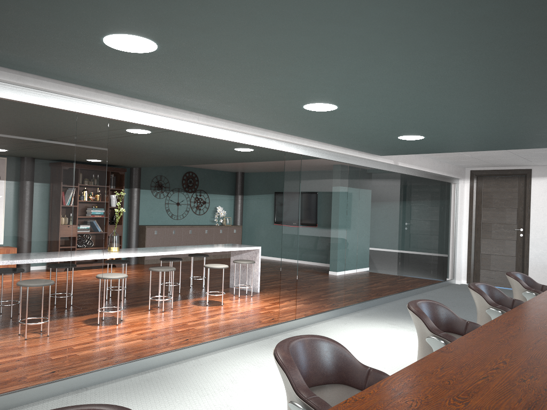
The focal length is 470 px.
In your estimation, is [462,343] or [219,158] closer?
[462,343]

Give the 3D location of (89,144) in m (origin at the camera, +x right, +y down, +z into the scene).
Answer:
(-1.27, -0.42, 3.27)

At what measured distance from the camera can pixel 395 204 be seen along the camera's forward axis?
692 centimetres

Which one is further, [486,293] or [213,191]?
[213,191]

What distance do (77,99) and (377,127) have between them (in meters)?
2.46

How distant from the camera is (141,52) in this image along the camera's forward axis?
2335mm

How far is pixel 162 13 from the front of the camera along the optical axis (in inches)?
73.7

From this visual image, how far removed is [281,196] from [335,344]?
9785 mm

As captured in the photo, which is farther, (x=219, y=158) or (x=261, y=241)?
(x=261, y=241)

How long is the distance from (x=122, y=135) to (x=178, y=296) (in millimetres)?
2538

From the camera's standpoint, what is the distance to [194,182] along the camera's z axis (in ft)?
37.9

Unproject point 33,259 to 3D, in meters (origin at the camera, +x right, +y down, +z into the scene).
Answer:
(-1.51, 0.34, 2.99)

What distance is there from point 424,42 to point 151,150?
5.15m

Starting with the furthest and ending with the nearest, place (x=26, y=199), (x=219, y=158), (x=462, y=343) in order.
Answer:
(x=219, y=158) → (x=26, y=199) → (x=462, y=343)

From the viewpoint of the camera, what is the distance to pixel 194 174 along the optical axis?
1157cm

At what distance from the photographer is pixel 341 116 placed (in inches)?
148

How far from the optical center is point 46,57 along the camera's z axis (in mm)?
2499

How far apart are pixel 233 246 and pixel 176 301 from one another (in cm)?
118

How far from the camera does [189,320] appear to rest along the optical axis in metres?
5.30

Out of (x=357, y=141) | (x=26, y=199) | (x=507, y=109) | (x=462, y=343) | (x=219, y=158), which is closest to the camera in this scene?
(x=462, y=343)

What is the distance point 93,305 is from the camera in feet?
10.9

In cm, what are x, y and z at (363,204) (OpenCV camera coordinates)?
(118, -1, 619)

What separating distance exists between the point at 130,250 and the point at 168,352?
7.84ft
